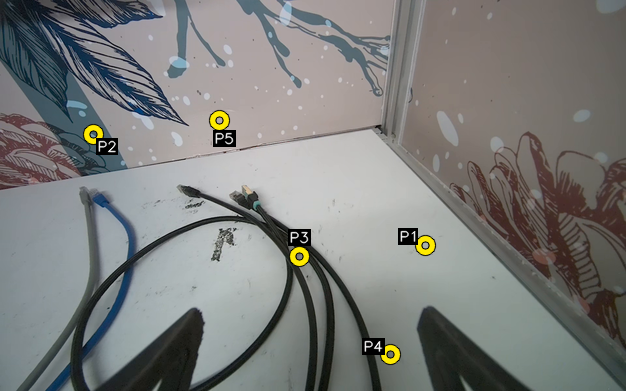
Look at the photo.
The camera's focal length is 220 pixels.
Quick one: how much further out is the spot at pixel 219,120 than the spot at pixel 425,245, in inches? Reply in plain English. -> Around 8.1 in deeper.
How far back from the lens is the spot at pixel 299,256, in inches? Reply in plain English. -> Roughly 9.5 in.
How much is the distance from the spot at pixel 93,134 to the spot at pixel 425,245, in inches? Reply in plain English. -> Approximately 23.0 in.
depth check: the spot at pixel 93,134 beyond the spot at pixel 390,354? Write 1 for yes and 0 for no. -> 1
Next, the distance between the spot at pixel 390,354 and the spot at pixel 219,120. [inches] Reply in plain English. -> 17.7 in
